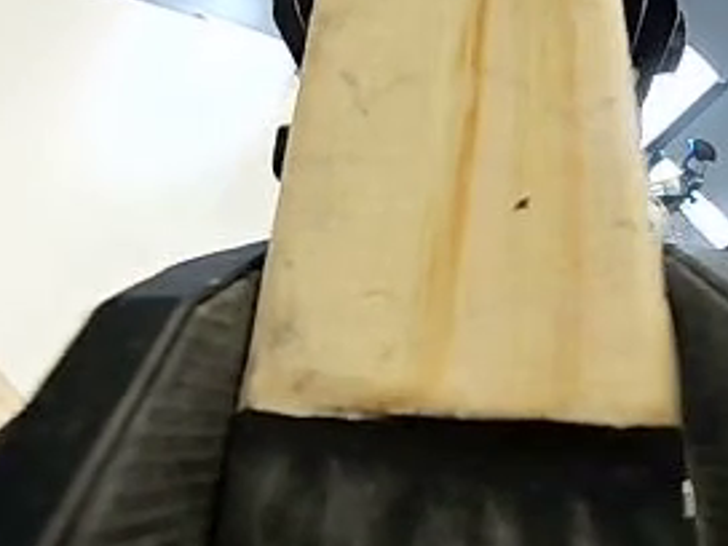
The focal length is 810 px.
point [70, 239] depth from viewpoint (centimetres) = 48.0
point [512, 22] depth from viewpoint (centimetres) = 9.6
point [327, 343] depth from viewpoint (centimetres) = 8.0
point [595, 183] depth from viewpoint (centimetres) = 8.4
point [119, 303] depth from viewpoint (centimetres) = 8.1
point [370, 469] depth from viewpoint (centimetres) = 7.6
